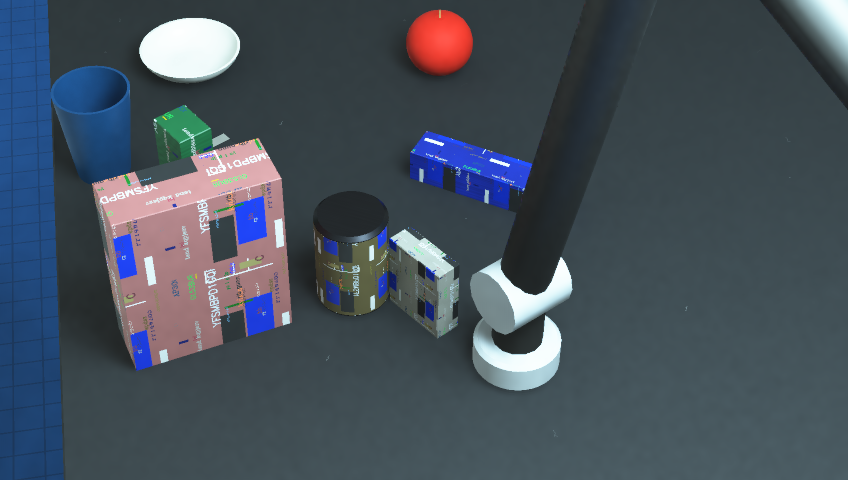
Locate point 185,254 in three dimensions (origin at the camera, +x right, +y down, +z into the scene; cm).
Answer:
(-22.1, 1.3, 144.9)

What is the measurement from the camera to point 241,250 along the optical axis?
1476 millimetres

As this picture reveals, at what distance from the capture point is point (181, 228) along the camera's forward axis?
1426 mm

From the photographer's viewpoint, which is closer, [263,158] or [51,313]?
[263,158]

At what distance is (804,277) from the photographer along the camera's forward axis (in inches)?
63.94

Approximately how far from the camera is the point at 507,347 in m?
1.493

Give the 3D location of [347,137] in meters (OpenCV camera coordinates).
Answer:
(-0.087, -0.116, 1.781)

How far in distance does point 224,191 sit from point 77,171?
360 millimetres

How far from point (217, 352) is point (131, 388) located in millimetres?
91

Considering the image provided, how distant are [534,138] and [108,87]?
47.8cm

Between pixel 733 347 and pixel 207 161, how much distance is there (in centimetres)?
54.7

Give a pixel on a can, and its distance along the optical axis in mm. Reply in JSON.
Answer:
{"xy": [352, 253], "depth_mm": 1513}

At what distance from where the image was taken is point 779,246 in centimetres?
165.7

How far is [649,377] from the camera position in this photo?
1.523m

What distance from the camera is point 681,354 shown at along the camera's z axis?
5.069 feet

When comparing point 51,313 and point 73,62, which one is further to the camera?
point 51,313

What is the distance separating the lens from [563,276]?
1452 mm

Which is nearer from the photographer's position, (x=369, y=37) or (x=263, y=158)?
(x=263, y=158)
